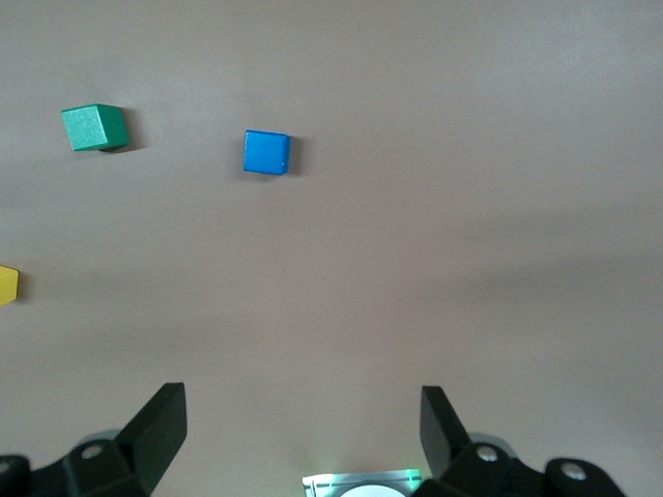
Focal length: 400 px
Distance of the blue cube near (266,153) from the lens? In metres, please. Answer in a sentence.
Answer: It's 0.488 m away.
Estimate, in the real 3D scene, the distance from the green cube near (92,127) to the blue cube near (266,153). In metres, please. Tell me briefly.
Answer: roughly 0.215 m
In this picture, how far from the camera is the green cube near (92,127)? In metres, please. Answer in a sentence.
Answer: It's 0.485 m away.
